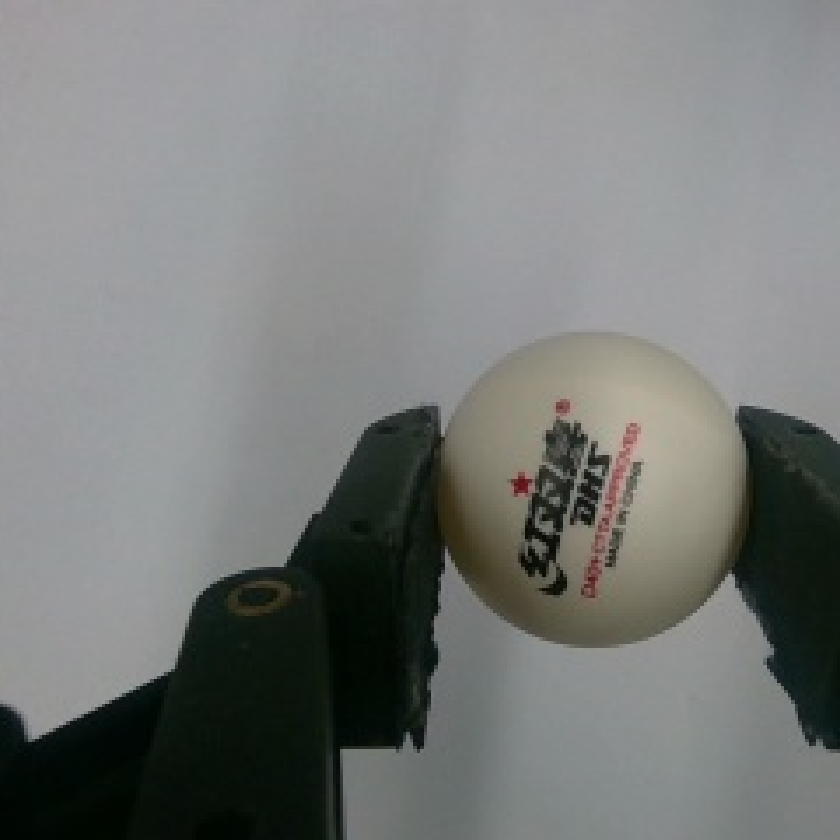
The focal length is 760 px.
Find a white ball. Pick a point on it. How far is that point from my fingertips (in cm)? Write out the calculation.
Where the fingertips would meet: pixel (586, 470), depth ≈ 11.4 cm
White ball: pixel (589, 456), depth ≈ 7.2 cm
Ahead = object depth − fingertip depth = 7.2 − 11.4 = -4.2 cm
Right of the fingertips ≈ -0.3 cm
Down from the fingertips ≈ -0.4 cm
Total distance = √(ahead² + right² + down²) = √((-4.2)² + (-0.3)² + (-0.4)²) = 4.2 cm
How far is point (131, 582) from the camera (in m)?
0.266
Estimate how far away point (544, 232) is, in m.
0.265
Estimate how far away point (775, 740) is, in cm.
22.4
